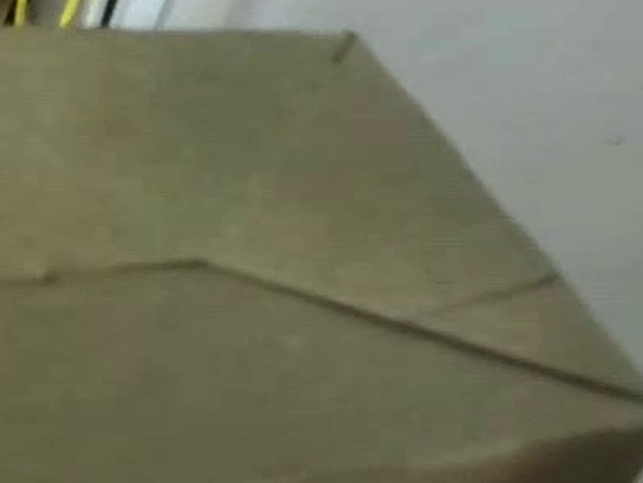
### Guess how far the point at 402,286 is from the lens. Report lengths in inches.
5.3 in

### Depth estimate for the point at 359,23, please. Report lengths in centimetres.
28.9 cm

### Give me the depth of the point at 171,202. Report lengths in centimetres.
13.7 cm

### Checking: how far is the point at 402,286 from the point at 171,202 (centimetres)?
2.8 cm

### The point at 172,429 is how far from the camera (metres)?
0.110 m

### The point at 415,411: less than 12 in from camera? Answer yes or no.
yes

